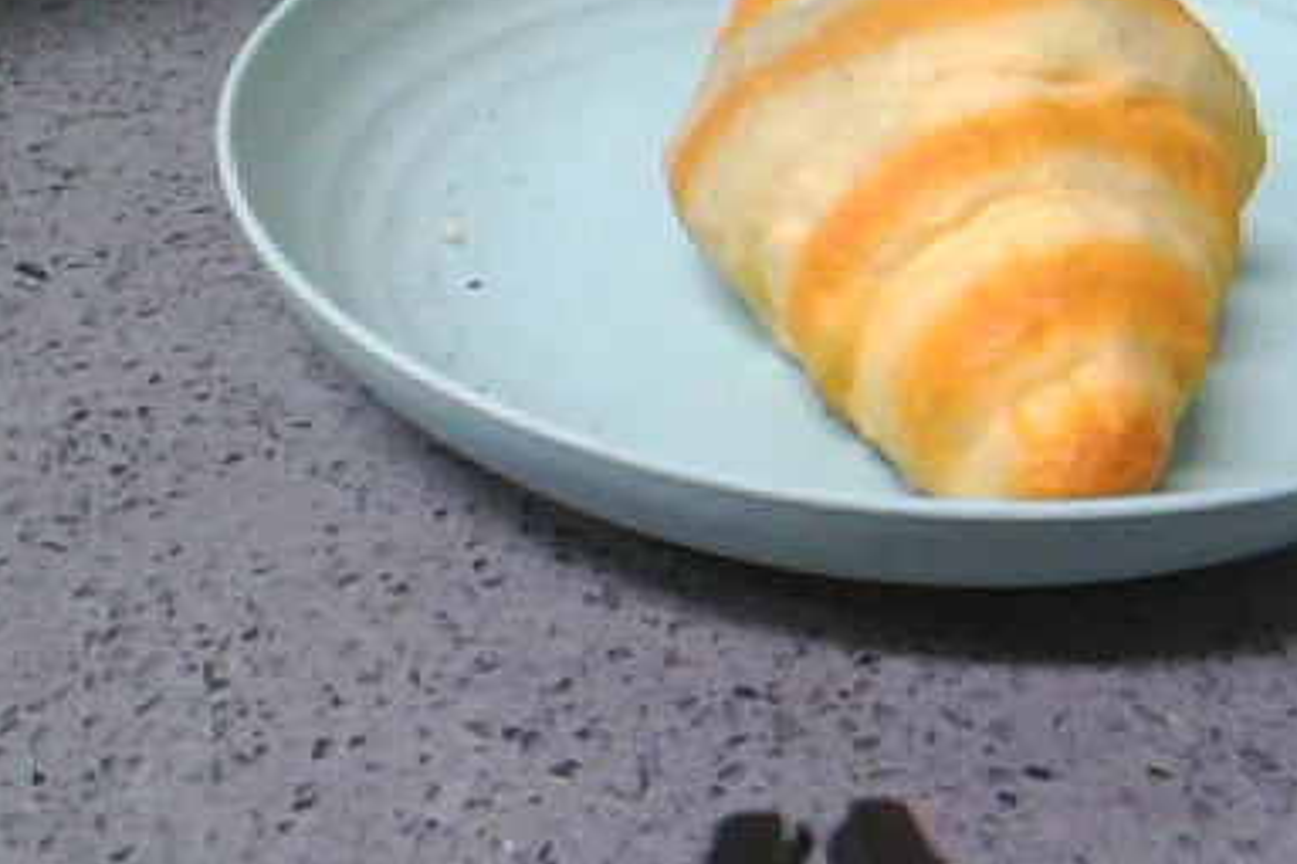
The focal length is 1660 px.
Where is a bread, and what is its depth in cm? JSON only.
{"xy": [966, 194], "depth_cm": 20.2}
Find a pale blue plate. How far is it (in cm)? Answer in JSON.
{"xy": [421, 110], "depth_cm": 27.2}
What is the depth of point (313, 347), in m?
0.233
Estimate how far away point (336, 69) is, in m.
0.260
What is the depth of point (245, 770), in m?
0.173
